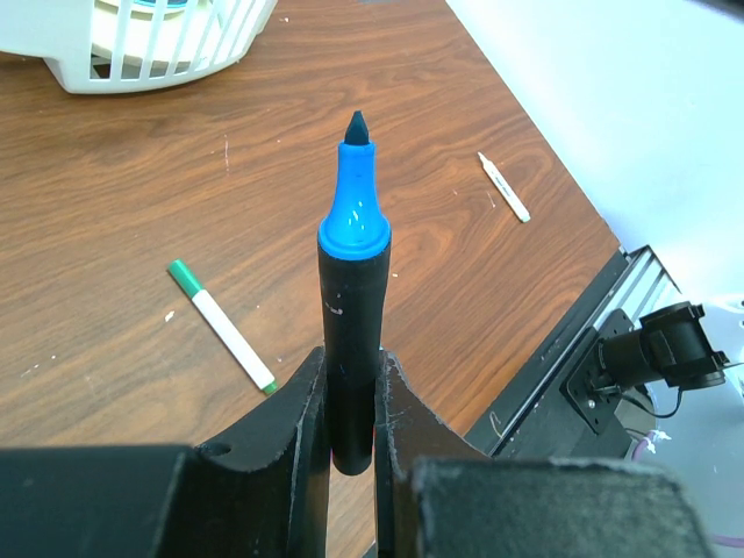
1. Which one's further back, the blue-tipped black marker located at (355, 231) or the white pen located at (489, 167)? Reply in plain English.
The white pen, it's more distant.
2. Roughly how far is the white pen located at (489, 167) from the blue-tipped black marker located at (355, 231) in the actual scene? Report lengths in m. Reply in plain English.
0.557 metres or so.
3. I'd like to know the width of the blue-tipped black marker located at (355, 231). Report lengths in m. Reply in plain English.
The blue-tipped black marker located at (355, 231): about 0.014 metres.
